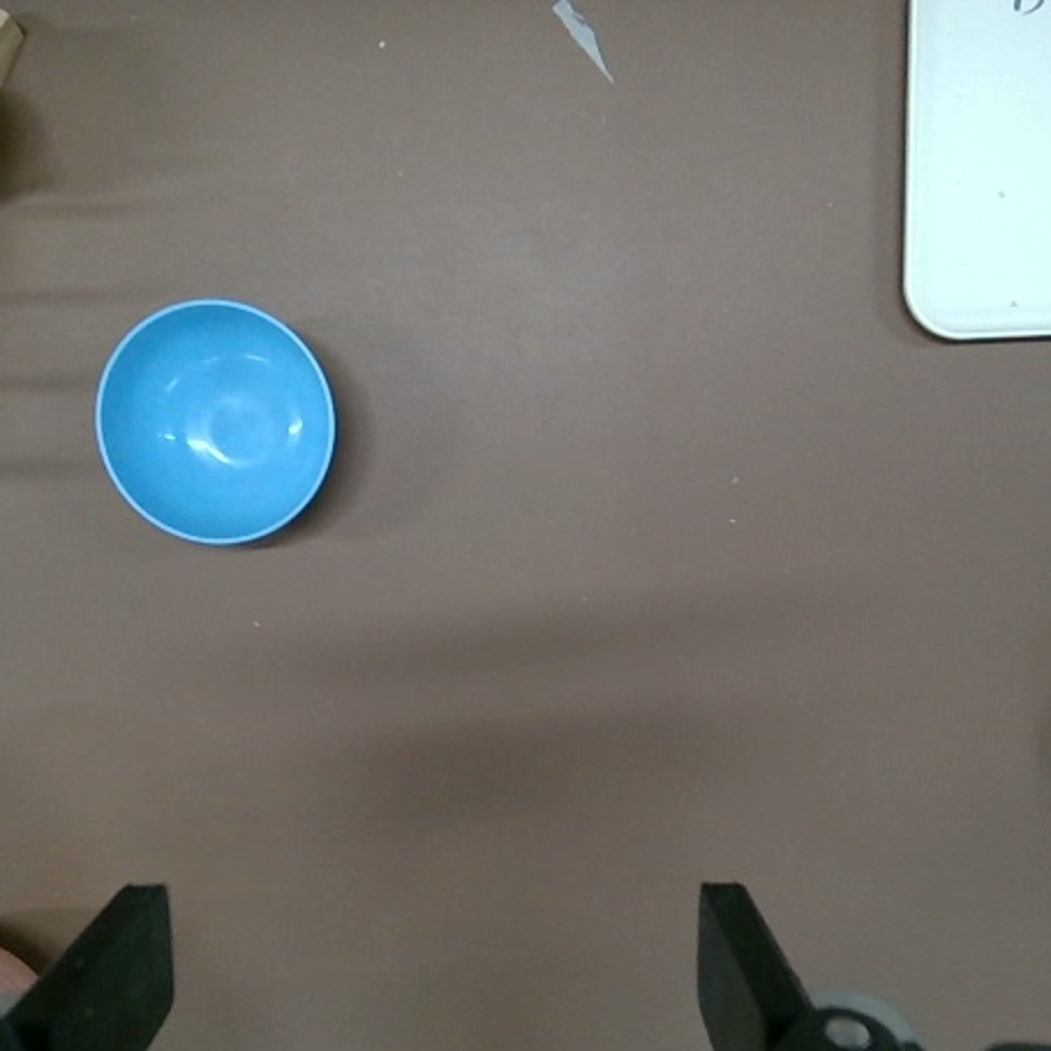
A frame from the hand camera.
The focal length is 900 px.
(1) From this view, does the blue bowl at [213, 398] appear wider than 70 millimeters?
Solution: Yes.
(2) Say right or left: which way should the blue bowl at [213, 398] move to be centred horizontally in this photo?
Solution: Right.
